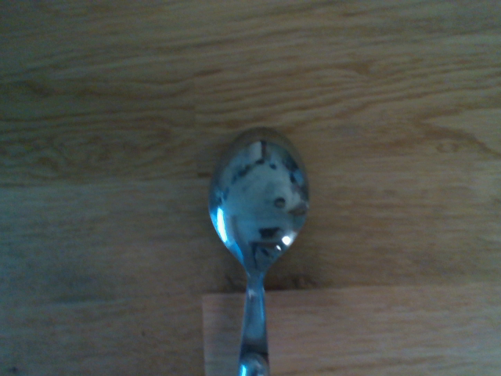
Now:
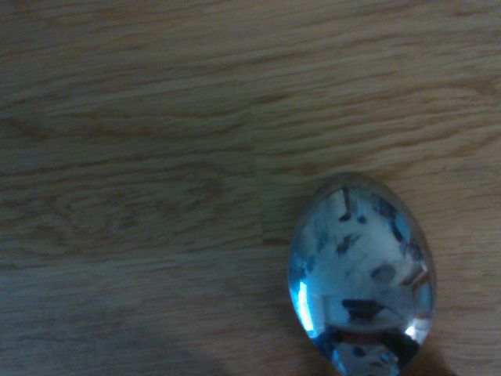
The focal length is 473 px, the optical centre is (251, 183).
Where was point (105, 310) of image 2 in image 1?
[84, 217]
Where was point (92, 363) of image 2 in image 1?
[73, 253]
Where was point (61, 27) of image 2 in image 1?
[62, 17]
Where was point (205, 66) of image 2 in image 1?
[163, 48]
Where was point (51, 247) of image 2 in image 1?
[48, 173]
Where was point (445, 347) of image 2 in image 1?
[319, 251]
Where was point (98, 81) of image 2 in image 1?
[86, 57]
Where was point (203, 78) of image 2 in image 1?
[161, 57]
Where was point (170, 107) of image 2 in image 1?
[136, 77]
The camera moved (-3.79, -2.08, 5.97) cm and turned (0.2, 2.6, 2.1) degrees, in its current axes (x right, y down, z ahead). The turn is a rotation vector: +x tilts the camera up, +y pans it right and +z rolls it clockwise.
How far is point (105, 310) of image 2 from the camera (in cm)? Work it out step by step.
Match in image 1: (84, 217)
Lens distortion: small
Without the rotation = (84, 217) rotated by (-0.2, -2.6, -2.1) degrees = (61, 226)
Parallax in y = 226 - 310 = -84 px
Pixels from centre = 226 - 183 = 43 px
Depth = (focal length × move down - pixels from centre × move ahead) / parallax = (473 × (-2.08) - 43 × 5.97) / (-84) = (-983.84 - 256.71) / (-84) = -1240.55 / (-84) = 14.8 cm
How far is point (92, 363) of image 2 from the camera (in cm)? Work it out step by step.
Match in image 1: (73, 253)
Lens distortion: small
Without the rotation = (73, 253) rotated by (-0.2, -2.6, -2.1) degrees = (51, 263)
Parallax in y = 263 - 363 = -100 px
Pixels from centre = 263 - 183 = 80 px
Depth = (focal length × move down - pixels from centre × move ahead) / parallax = (473 × (-2.08) - 80 × 5.97) / (-100) = (-983.84 - 477.6) / (-100) = -1461.44 / (-100) = 14.6 cm
